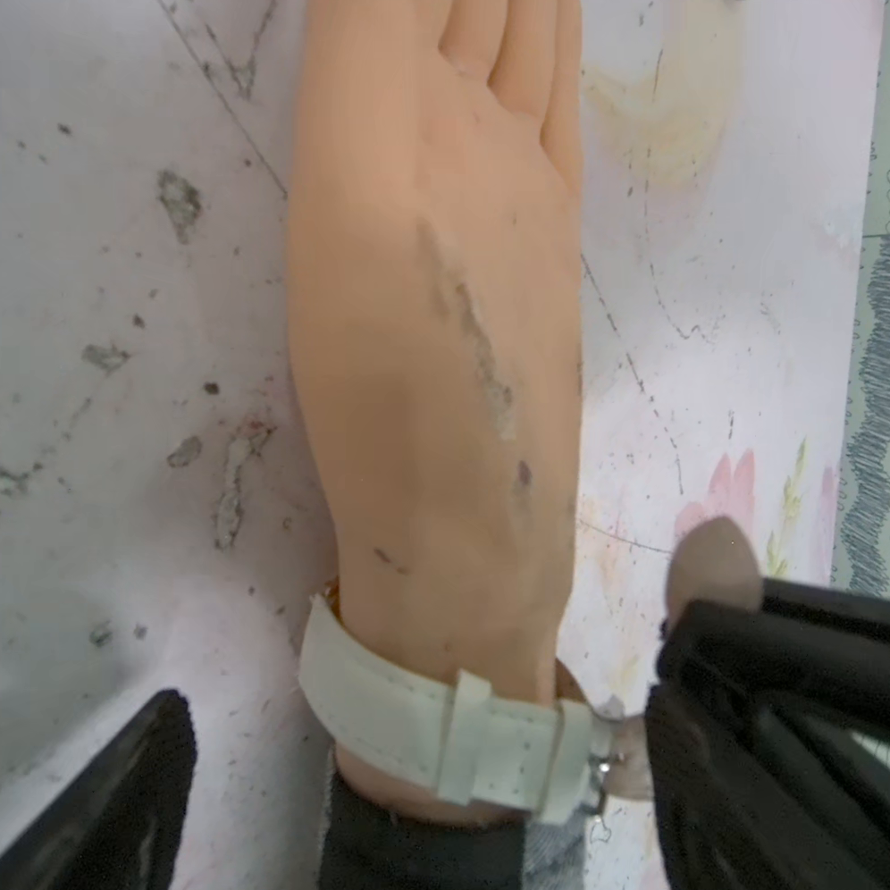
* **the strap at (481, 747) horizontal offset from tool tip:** Right by 0.010 meters.
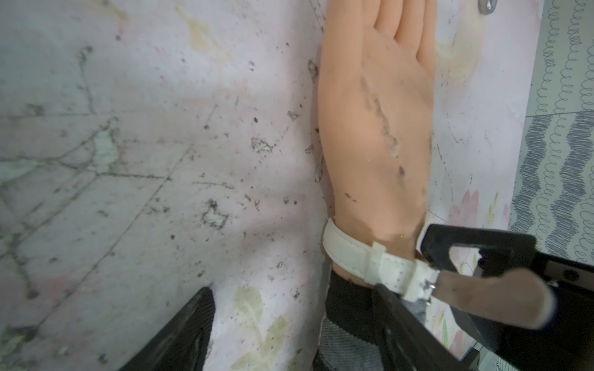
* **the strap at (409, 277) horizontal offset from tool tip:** Right by 0.056 meters.
